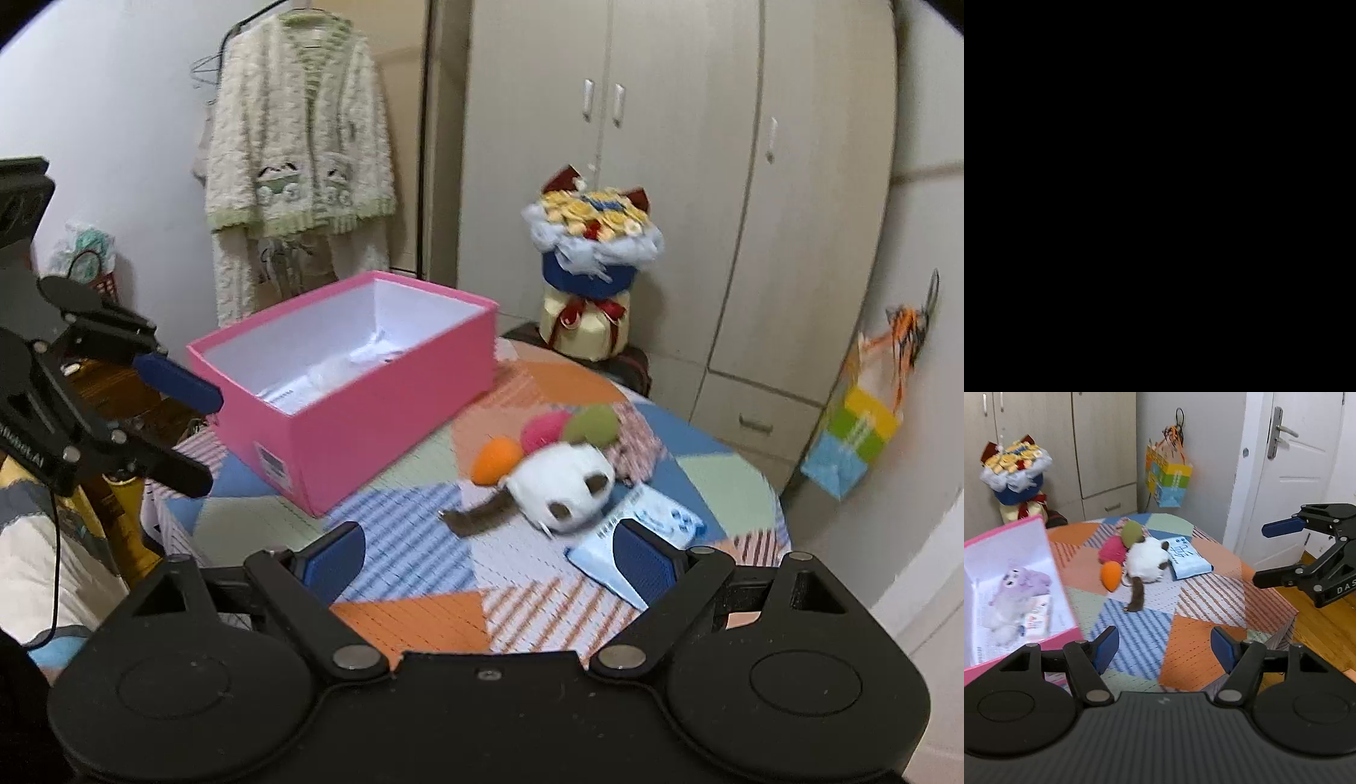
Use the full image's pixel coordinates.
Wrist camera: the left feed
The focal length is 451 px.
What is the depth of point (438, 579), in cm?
32.7
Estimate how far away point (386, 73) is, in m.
1.02
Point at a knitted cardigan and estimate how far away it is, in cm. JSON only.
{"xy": [302, 145], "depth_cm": 91.2}
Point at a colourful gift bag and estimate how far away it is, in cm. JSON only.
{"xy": [856, 434], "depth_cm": 53.2}
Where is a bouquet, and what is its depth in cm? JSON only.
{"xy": [594, 254], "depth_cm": 74.8}
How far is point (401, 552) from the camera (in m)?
0.34
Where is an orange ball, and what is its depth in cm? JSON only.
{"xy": [498, 459], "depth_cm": 40.1}
